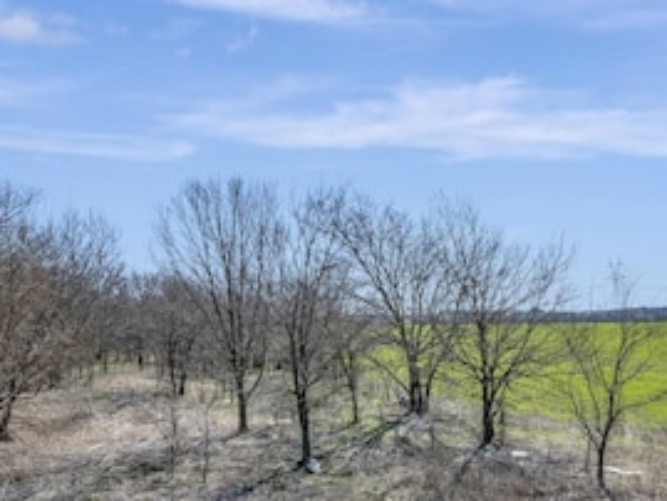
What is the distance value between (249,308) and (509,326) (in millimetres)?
6122

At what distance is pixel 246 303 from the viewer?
63.2 ft

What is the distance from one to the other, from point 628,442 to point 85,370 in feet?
75.1

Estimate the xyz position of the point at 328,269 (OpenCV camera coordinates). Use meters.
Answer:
(-0.10, 0.48, 19.67)

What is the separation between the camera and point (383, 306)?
22.2 metres

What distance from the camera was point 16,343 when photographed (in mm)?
17248

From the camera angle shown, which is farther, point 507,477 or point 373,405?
point 373,405

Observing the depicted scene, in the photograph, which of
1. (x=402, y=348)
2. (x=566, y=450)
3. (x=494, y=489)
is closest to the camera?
(x=494, y=489)

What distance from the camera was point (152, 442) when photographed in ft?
61.8

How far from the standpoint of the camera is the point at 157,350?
33.2 metres

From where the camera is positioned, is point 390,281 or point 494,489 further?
point 390,281

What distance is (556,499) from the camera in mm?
14068

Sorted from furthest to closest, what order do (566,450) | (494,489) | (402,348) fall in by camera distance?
(402,348) > (566,450) > (494,489)

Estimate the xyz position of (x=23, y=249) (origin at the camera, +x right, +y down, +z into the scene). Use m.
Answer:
(-8.51, 0.03, 23.39)

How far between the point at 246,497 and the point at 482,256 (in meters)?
8.92

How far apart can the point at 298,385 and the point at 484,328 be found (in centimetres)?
476

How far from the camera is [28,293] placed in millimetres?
18822

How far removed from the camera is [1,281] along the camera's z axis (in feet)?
64.0

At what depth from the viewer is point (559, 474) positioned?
1574 centimetres

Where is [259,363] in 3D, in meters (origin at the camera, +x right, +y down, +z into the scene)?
(-1.83, 2.85, 20.70)

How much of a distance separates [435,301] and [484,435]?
3912mm

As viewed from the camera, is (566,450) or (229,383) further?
(229,383)

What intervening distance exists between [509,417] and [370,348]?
17.6 feet
